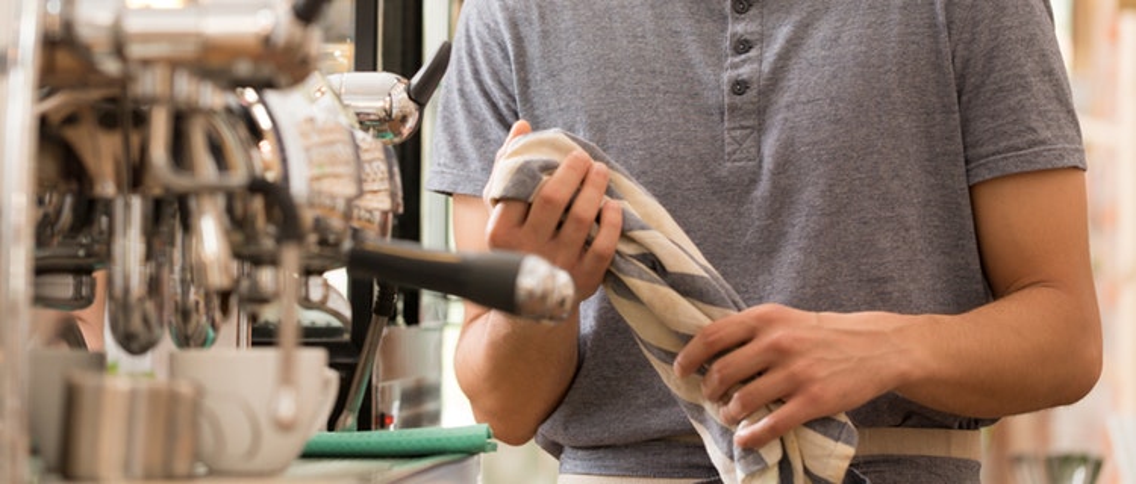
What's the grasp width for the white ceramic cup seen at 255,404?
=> I'd say 0.3 ft.
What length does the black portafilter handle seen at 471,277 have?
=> About 0.5 ft.
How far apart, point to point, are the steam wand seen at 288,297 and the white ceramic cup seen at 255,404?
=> Straight line: 0.3 ft.
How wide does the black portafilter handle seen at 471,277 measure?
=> I'd say 0.1 ft.
